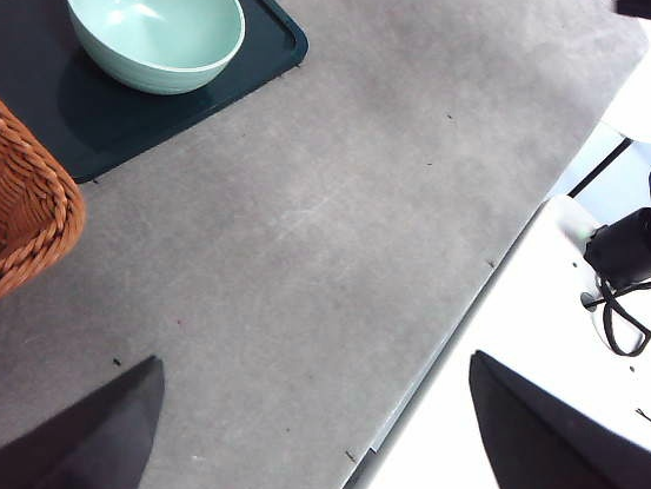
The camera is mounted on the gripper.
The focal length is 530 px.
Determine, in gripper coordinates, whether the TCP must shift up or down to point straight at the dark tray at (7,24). Up
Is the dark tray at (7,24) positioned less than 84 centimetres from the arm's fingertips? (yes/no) Yes
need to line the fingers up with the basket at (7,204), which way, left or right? left
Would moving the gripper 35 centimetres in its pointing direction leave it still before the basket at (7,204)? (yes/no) No
